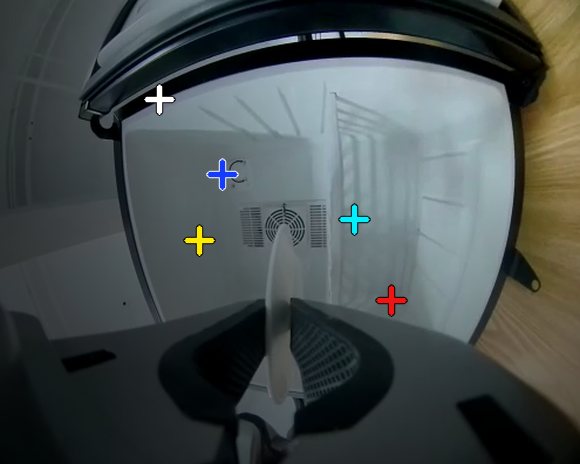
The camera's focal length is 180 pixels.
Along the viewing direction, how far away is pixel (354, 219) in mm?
Roughly 328 millimetres.
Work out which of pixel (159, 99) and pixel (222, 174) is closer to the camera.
Pixel (159, 99).
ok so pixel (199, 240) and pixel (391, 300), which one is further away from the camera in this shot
Pixel (391, 300).
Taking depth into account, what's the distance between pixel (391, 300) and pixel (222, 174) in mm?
Roughly 456 millimetres.
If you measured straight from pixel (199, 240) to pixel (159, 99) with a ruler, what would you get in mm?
Roughly 223 millimetres.
